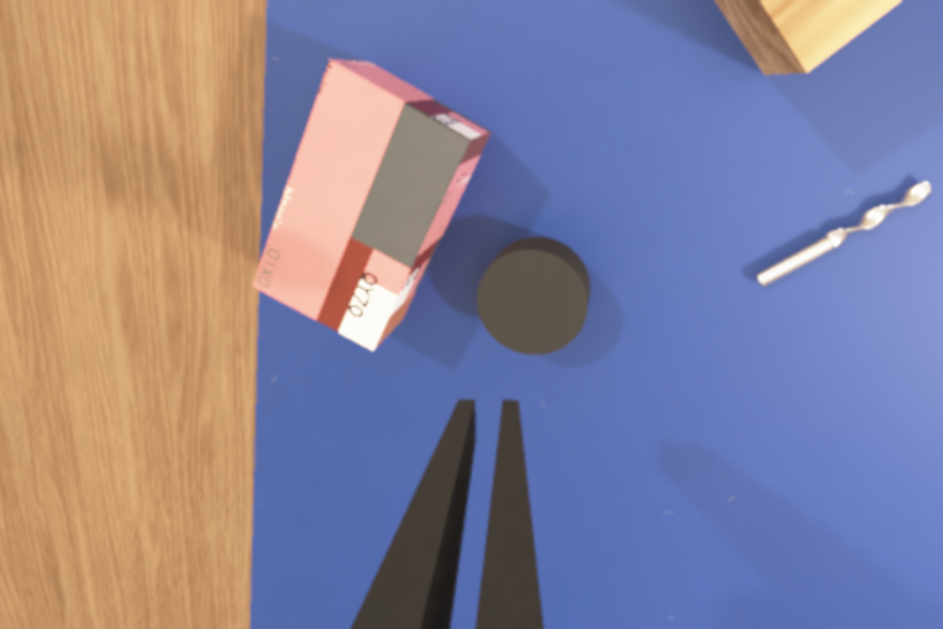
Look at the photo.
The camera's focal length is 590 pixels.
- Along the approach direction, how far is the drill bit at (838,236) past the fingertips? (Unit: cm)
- around 6.7cm
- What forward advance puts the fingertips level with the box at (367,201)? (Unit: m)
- around 0.060m
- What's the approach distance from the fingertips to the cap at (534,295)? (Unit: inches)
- around 2.6in
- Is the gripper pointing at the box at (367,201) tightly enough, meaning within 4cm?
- no
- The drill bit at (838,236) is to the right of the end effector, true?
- yes
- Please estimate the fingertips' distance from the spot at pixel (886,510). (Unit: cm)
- around 19.3cm
